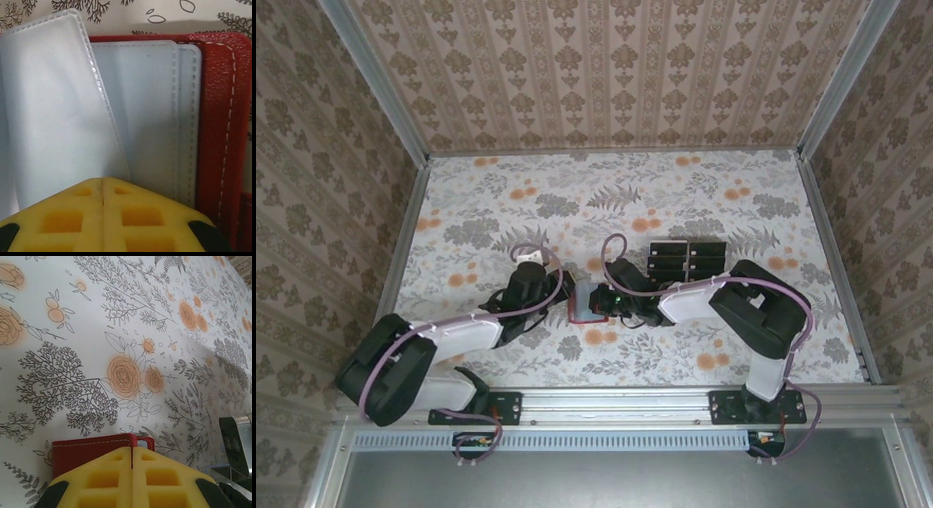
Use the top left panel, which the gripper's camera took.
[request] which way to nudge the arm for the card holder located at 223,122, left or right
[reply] right
